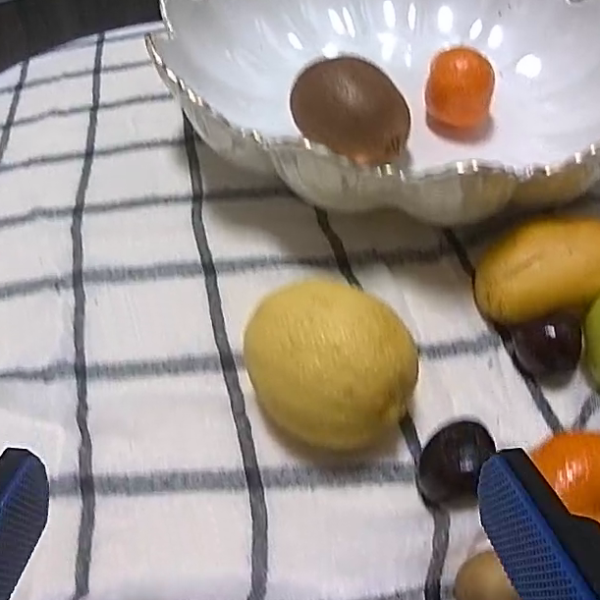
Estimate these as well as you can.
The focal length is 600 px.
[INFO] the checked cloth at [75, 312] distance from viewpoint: 26.1 cm.
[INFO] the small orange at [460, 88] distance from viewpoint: 29.6 cm.
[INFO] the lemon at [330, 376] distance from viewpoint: 18.1 cm.
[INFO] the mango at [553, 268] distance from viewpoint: 22.6 cm.
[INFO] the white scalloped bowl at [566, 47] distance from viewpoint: 33.5 cm.
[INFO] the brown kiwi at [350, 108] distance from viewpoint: 27.2 cm.
